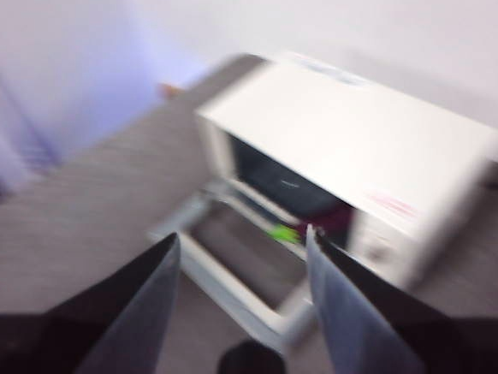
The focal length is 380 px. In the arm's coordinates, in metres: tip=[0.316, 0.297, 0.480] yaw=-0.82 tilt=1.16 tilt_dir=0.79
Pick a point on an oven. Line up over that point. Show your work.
Oven: at (352, 169)
Spot straight below the gripper: below the picture
Offset right in the picture ≈ 0.109 m
Offset up in the picture ≈ 0.254 m
Picture right, in the arm's axes = (cos(yaw), sin(yaw)) = (cos(-0.82), sin(-0.82)) = (0.682, -0.731)
Picture up, in the arm's axes = (-sin(yaw), cos(yaw)) = (0.731, 0.682)
Move = offset right × picture right + offset up × picture up = 0.109 × (0.682, -0.731) + 0.254 × (0.731, 0.682) = (0.260, 0.094) m
Target = tip + move = (0.316, 0.297) + (0.260, 0.094) = (0.576, 0.391) m
Length of the move = √(0.260² + 0.094²) = 0.276 m
Lined up before moving (within 0.02 m)? 0.276 ≥ 0.02, so no
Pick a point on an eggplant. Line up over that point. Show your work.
Eggplant: at (326, 219)
Spot straight below the gripper: below the picture
Offset right in the picture ≈ 0.084 m
Offset up in the picture ≈ 0.248 m
Picture right, in the arm's axes = (cos(yaw), sin(yaw)) = (cos(-0.82), sin(-0.82)) = (0.682, -0.731)
Picture up, in the arm's axes = (-sin(yaw), cos(yaw)) = (0.731, 0.682)
Move = offset right × picture right + offset up × picture up = 0.084 × (0.682, -0.731) + 0.248 × (0.731, 0.682) = (0.239, 0.108) m
Target = tip + move = (0.316, 0.297) + (0.239, 0.108) = (0.555, 0.405) m
Length of the move = √(0.239² + 0.108²) = 0.262 m
Lined up before moving (within 0.02 m)? 0.262 ≥ 0.02, so no
